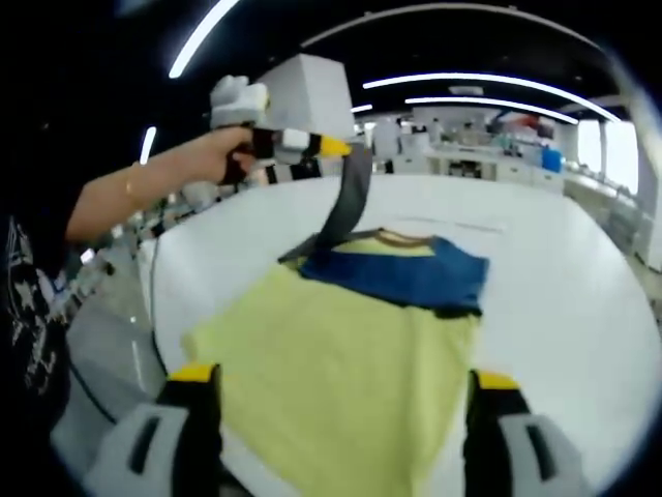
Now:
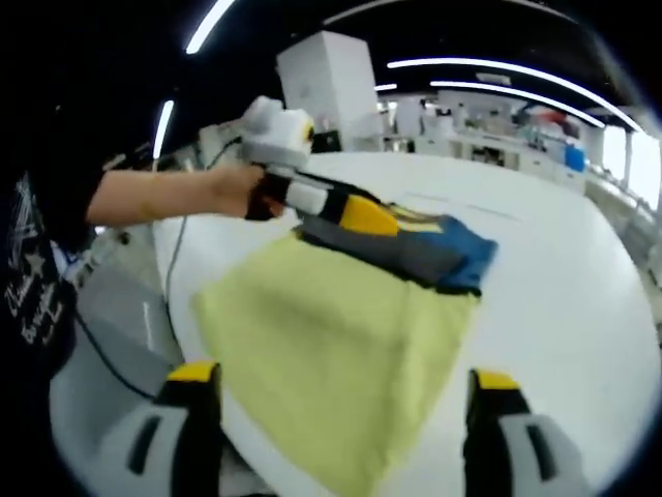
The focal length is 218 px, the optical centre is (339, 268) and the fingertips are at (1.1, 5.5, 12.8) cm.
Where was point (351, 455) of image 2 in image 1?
[373, 486]
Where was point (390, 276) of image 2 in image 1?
[388, 306]
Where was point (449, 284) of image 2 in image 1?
[448, 307]
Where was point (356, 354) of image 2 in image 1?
[363, 386]
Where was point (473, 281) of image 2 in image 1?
[471, 300]
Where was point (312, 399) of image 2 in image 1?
[323, 435]
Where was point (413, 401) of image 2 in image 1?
[429, 427]
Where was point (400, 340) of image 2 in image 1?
[408, 368]
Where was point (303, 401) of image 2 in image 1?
[313, 438]
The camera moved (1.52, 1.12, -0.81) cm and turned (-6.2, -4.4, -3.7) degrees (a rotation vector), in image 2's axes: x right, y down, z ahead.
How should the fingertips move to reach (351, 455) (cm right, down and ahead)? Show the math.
Same point in image 1: (373, 486)
Lens distortion: too large to triangulate
Estimated depth ≈ 12.3 cm
Right of the camera ≈ 0.9 cm
Down from the camera ≈ 14.6 cm
From the fingertips = (right, down, depth) - fingertips = (0.9, 14.6, 12.3) - (1.1, 5.5, 12.8) = (-0.2, 9.1, -0.5) cm
Would closing now pinch that exact spot? no
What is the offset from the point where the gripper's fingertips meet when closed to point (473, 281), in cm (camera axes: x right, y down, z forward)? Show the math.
Same point in image 1: (471, 300)
Lens distortion: too large to triangulate
Estimated depth ≈ 22.7 cm
Right of the camera ≈ 16.0 cm
Down from the camera ≈ 1.5 cm
From the fingertips = (right, down, depth) - fingertips = (16.0, 1.5, 22.7) - (1.1, 5.5, 12.8) = (14.9, -4.0, 9.9) cm
Would closing now pinch that exact spot? no
